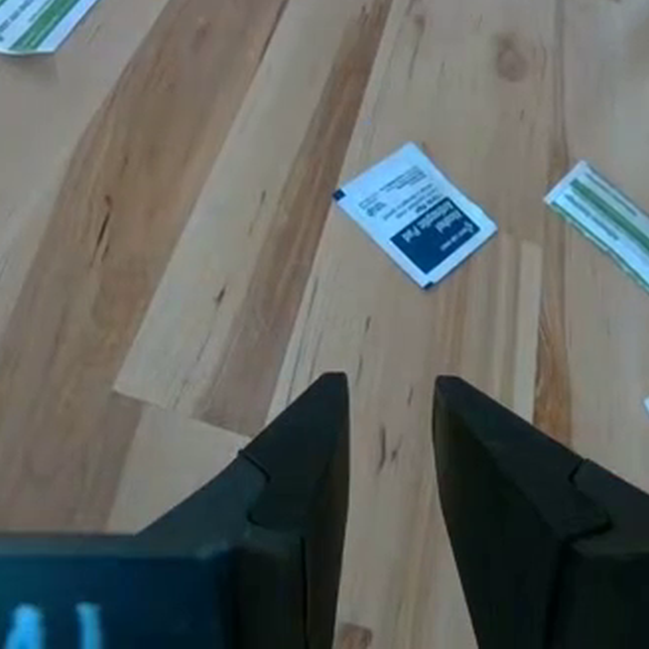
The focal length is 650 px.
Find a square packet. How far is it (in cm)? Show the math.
Pixel: (415, 211)
Endpoints: (369, 168), (463, 259)
Size in pixels = √((463 - 369)² + (259 - 168)²) = 131 px
Physical size ≈ 5.1 cm
Distance from the camera = focal length · physical size / size in pixels = 650 · 5.1 / 131 = 25.3 cm
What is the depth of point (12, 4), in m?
0.233
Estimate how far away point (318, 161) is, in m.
0.244
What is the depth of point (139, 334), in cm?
18.9
